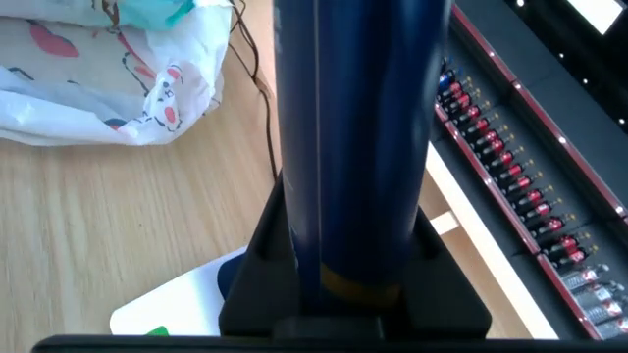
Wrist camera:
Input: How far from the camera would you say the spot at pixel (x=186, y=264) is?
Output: 20.2 cm
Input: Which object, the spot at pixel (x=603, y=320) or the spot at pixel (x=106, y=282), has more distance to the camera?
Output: The spot at pixel (x=603, y=320)
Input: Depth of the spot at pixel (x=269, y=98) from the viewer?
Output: 52.3 cm
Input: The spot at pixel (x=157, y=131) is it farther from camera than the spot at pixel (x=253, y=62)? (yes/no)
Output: No
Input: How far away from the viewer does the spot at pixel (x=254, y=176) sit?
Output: 33.8 cm
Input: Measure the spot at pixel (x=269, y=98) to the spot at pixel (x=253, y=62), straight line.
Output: 8.1 cm
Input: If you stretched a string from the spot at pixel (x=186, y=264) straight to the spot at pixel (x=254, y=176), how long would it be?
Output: 14.8 cm
